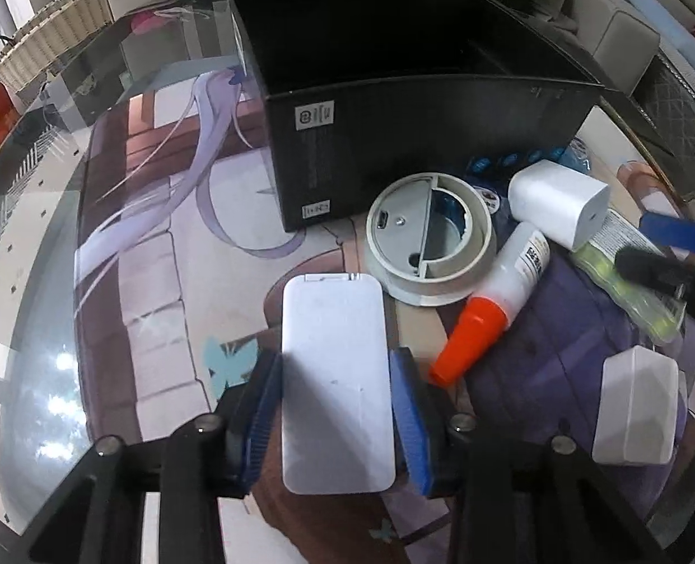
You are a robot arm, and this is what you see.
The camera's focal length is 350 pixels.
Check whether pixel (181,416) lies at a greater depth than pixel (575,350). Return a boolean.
False

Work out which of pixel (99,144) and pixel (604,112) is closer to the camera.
Pixel (99,144)

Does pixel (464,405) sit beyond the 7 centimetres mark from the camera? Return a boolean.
True

